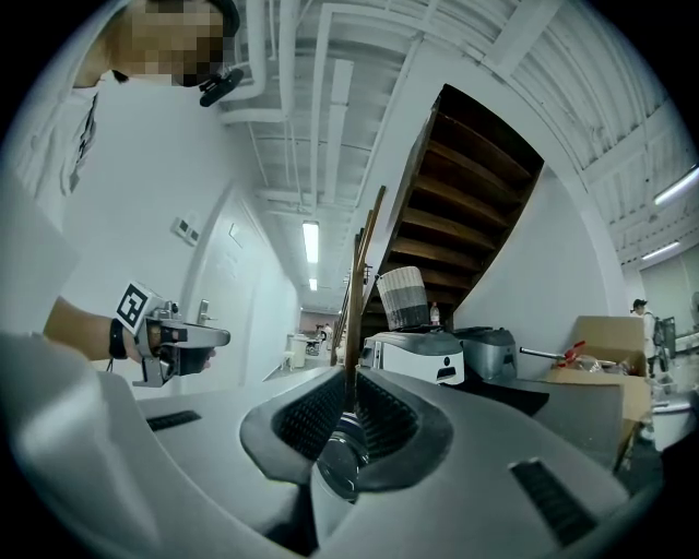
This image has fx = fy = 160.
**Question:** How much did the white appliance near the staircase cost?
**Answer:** The photo doesn't show its price, so I can't tell.

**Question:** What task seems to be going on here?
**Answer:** Someone seems to be using hand-held grippers, with one holding a long, thin brown object in its jaws.

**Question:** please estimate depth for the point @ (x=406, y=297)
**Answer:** approximately 1.12 meters

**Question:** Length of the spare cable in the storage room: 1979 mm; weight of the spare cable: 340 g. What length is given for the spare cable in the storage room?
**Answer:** 1979 mm

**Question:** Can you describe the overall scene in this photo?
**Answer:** This is a wide fisheye view of a white indoor space with exposed pipes and a ribbed ceiling, seen from behind a gripper's jaws. A person at the left wears a gripper device with a square black-and-white marker on it, near a white door. A dark wooden staircase rises in the middle, with a white appliance and an open cardboard box in front of it and toward the right.

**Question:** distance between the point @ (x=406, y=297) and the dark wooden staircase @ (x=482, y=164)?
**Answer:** approximately 1.34 meters

